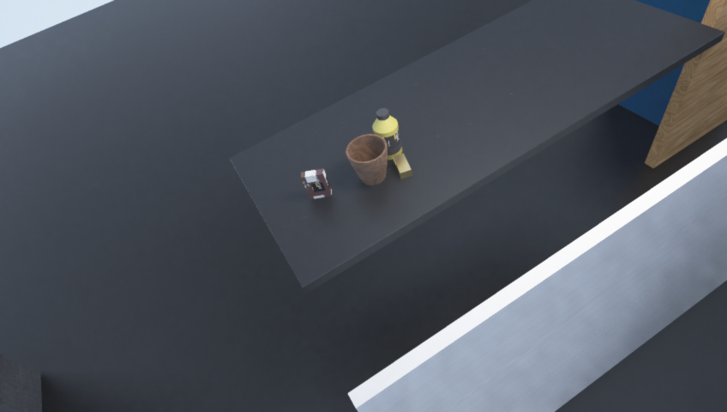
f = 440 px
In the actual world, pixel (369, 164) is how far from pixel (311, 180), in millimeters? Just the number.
144
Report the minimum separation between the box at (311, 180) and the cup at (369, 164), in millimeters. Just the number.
62
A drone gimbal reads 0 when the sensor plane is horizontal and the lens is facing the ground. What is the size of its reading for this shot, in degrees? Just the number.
41
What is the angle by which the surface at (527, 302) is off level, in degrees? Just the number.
90
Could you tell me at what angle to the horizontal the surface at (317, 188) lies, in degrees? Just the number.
90
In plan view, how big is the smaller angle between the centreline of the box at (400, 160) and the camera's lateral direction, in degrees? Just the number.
76
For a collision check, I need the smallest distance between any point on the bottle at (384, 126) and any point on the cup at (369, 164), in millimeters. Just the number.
13
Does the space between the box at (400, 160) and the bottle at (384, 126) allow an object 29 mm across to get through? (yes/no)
No.
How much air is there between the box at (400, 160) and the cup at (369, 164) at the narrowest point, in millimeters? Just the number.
22
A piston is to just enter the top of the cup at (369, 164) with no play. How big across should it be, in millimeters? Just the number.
86
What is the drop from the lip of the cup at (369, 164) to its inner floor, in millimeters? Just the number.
91
